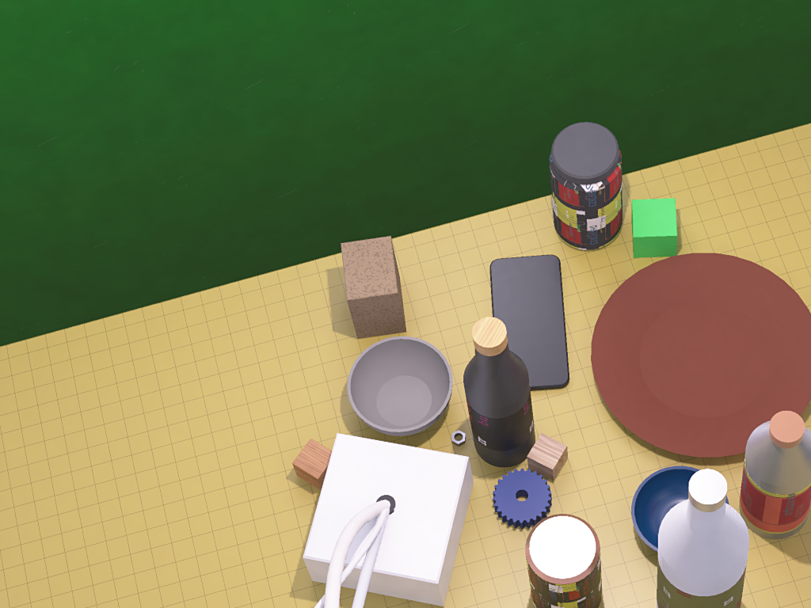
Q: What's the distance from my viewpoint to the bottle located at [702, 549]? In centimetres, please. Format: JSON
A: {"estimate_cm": 163}
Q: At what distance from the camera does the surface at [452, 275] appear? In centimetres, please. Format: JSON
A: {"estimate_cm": 203}
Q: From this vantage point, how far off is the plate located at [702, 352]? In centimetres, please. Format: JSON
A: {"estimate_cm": 195}
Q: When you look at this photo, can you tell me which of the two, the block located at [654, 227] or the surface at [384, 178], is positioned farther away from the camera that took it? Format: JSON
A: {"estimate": "surface at [384, 178]"}
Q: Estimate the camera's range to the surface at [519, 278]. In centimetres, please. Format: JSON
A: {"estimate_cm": 201}
